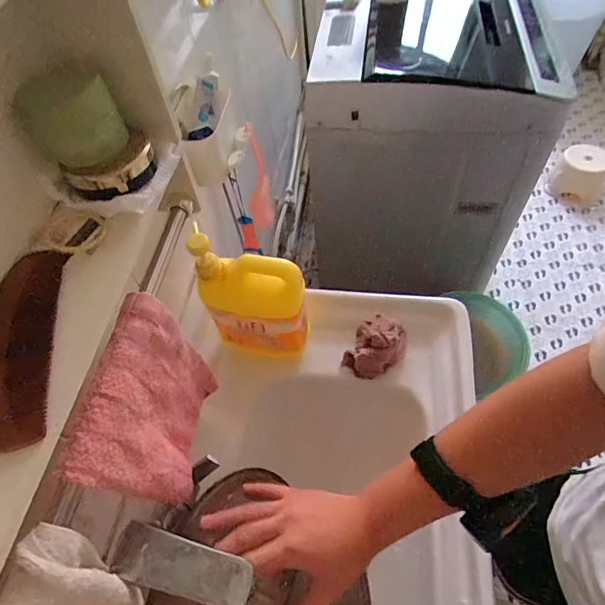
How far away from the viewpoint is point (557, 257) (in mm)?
1497

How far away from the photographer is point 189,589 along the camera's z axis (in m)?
0.353

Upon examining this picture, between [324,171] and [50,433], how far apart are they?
0.892 m

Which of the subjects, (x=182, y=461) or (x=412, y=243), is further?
(x=412, y=243)

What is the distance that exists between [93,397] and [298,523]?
0.729ft

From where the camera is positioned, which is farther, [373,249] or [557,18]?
[557,18]

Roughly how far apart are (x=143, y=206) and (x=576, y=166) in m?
1.694

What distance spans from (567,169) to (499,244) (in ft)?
2.158

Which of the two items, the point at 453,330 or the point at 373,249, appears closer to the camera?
the point at 453,330

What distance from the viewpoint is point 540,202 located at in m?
1.595

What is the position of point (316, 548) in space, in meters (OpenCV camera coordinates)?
(0.013, 0.227, 0.394)

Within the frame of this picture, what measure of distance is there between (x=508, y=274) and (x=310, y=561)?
136.9 cm

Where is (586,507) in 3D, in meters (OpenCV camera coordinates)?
(0.327, 0.235, 0.491)

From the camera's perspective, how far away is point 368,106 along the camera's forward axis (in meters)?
0.853

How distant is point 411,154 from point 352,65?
0.234m

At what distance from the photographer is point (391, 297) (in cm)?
68.6

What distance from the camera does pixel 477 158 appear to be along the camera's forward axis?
91.3 cm

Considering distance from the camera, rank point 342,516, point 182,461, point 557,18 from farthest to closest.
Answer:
point 557,18 > point 182,461 > point 342,516

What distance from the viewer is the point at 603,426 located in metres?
0.353

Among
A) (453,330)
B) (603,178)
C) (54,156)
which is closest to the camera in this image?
(54,156)

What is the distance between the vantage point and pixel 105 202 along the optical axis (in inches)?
13.97

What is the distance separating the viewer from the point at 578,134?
1.682 meters

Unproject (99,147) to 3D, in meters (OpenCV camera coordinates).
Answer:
(-0.170, -0.130, 0.349)
